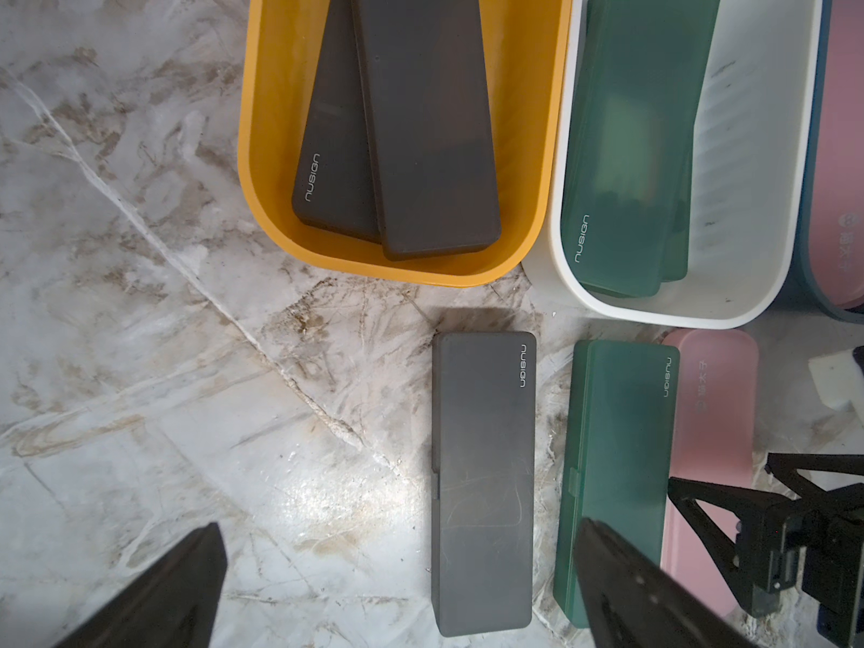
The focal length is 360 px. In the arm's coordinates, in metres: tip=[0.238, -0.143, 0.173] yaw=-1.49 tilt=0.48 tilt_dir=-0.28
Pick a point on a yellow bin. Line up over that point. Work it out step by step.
Yellow bin: at (522, 25)
Where the gripper would land: (358, 408)
Offset right in the picture ≈ 0.104 m
Offset up in the picture ≈ 0.235 m
Picture right, in the arm's axes = (cos(yaw), sin(yaw)) = (cos(-1.49), sin(-1.49)) = (0.081, -0.997)
Picture up, in the arm's axes = (-sin(yaw), cos(yaw)) = (0.997, 0.081)
Move = offset right × picture right + offset up × picture up = 0.104 × (0.081, -0.997) + 0.235 × (0.997, 0.081) = (0.243, -0.085) m
Goal = tip + move = (0.238, -0.143) + (0.243, -0.085) = (0.481, -0.228) m
Length of the move = √(0.243² + (-0.085)²) = 0.257 m
Lined up already (within 0.02 m)? 0.257 ≥ 0.02, so no
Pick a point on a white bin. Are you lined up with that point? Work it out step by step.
White bin: at (760, 79)
Where the gripper would land: (358, 408)
Offset right in the picture ≈ 0.262 m
Offset up in the picture ≈ 0.207 m
Picture right, in the arm's axes = (cos(yaw), sin(yaw)) = (cos(-1.49), sin(-1.49)) = (0.081, -0.997)
Picture up, in the arm's axes = (-sin(yaw), cos(yaw)) = (0.997, 0.081)
Move = offset right × picture right + offset up × picture up = 0.262 × (0.081, -0.997) + 0.207 × (0.997, 0.081) = (0.228, -0.244) m
Goal = tip + move = (0.238, -0.143) + (0.228, -0.244) = (0.466, -0.387) m
Length of the move = √(0.228² + (-0.244)²) = 0.334 m
Lined up (within 0.02 m)? 0.334 ≥ 0.02, so no
